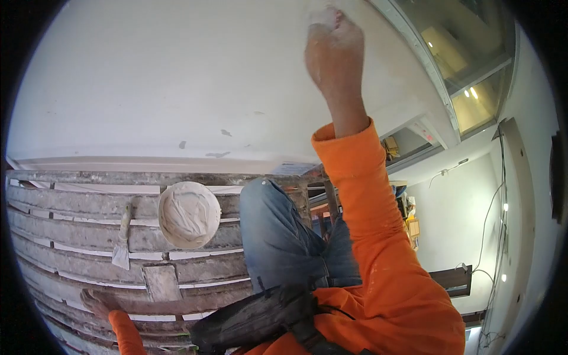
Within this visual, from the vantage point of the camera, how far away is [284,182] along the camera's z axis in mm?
684

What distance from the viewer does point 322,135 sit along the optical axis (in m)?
0.250

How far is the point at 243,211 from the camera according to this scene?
0.461 meters

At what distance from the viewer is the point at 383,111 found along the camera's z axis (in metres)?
0.591

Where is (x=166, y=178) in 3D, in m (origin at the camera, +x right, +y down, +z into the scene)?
(-0.351, 0.003, 0.455)

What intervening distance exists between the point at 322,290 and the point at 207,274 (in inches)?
12.26

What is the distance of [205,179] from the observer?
0.520m

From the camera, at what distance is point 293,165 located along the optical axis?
0.887 metres

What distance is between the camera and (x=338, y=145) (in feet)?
0.663

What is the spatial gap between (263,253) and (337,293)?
20.3 centimetres

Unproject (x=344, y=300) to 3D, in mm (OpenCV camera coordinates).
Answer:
(136, 287, 335)

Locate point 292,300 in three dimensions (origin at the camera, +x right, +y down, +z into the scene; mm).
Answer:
(14, 269, 332)

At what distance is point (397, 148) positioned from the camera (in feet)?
11.306

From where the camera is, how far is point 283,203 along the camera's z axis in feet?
1.521
